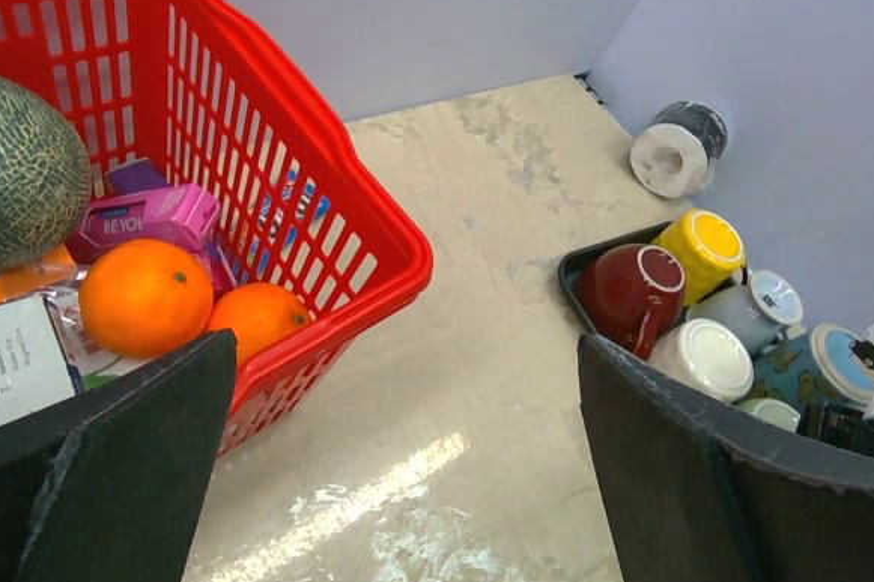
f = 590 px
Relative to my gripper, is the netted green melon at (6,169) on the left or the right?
Left
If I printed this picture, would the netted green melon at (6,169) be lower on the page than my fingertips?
No
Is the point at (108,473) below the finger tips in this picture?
Yes
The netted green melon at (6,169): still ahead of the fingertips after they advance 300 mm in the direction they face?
No
